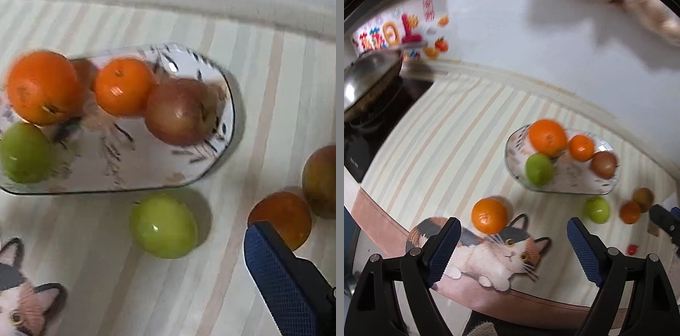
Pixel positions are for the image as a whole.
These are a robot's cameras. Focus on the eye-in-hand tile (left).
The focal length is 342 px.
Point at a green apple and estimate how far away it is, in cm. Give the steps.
Location: (163, 226)
Opposite edges: (141, 248), (187, 206)
Span in the image = sqrt((187 - 141)**2 + (248 - 206)**2) = 62 px
True span ~ 5.2 cm
Distance = focal length * true span / span in the image = 342 * 5.2 / 62 = 28.7 cm
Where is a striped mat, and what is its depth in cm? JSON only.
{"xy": [177, 307], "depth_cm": 27.3}
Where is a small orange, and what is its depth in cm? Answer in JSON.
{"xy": [283, 217], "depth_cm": 24.1}
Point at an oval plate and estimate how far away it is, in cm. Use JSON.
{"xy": [226, 109], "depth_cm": 31.5}
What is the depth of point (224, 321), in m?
0.26
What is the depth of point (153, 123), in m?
0.30
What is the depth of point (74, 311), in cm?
29.0
